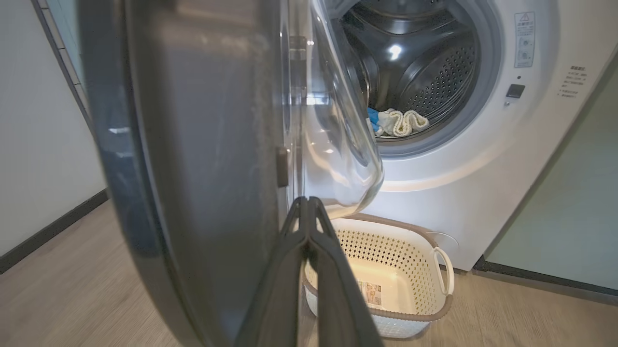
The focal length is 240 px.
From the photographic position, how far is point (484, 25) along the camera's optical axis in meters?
0.334

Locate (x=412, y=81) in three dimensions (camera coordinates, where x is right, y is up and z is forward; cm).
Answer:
(30.5, 25.8, 68.5)

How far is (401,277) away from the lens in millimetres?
602

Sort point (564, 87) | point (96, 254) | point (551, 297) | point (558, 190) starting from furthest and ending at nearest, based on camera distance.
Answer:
1. point (96, 254)
2. point (551, 297)
3. point (558, 190)
4. point (564, 87)

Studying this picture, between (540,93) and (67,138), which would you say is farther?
(67,138)

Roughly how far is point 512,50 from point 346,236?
50.1 centimetres

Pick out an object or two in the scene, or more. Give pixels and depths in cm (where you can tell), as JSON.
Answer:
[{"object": "white washing machine", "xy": [458, 193], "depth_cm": 48.4}, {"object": "basket", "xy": [434, 309]}]

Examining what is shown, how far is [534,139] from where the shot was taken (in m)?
0.380

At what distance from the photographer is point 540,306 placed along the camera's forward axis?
21.57 inches

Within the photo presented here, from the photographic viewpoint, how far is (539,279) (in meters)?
0.557

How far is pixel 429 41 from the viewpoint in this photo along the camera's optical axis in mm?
629

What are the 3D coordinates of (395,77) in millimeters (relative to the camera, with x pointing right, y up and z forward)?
(260, 275, 702)

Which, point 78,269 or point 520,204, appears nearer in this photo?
point 520,204

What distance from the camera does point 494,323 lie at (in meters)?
0.519

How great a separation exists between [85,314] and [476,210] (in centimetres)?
94.8

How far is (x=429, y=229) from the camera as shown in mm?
561

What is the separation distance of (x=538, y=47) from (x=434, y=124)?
0.636ft

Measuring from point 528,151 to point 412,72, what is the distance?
392mm
